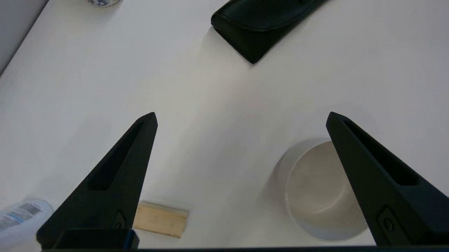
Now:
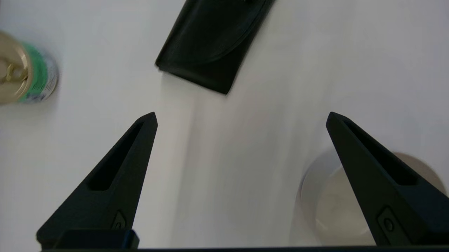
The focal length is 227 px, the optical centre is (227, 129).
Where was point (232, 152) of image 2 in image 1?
[240, 112]
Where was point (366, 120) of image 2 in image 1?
hidden
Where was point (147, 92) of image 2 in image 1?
[191, 38]
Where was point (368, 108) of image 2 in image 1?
[353, 118]
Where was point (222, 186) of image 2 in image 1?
[222, 136]
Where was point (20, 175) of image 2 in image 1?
[51, 63]
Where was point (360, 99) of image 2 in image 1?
[350, 109]
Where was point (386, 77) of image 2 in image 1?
[374, 99]
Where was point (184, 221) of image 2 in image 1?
[178, 155]
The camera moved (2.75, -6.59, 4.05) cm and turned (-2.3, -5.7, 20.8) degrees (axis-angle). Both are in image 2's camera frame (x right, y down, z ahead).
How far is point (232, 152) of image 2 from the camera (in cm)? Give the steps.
Same point in image 1: (240, 112)
Lens distortion: small
With the camera's turn undone = (240, 112) rotated by (2.3, 5.7, -20.8) degrees = (254, 95)
Parallax in y = 95 - 152 = -57 px
Pixels from centre = 95 - 129 = -34 px
Depth = (focal length * move down - pixels from centre * move ahead) / parallax = (227 * (-6.59) - (-34) * 4.05) / (-57) = (-1495.93 - (-137.7)) / (-57) = -1358.23 / (-57) = 23.8 cm
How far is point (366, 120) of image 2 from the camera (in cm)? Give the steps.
Same point in image 1: hidden, so can't triangulate
Estimated depth: about 23.2 cm
